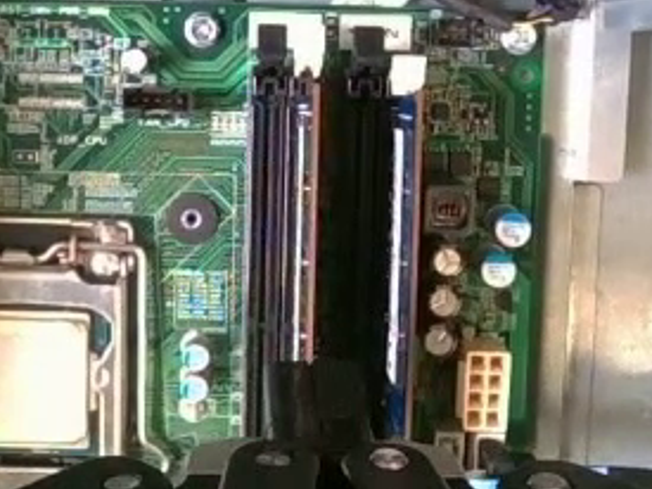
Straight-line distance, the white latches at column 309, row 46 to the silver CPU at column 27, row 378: 10.0 cm.
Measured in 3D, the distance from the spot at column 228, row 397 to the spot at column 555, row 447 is 8.4 cm.
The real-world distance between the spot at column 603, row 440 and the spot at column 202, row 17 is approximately 14.9 cm.
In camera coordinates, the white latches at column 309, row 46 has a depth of 19.7 cm.
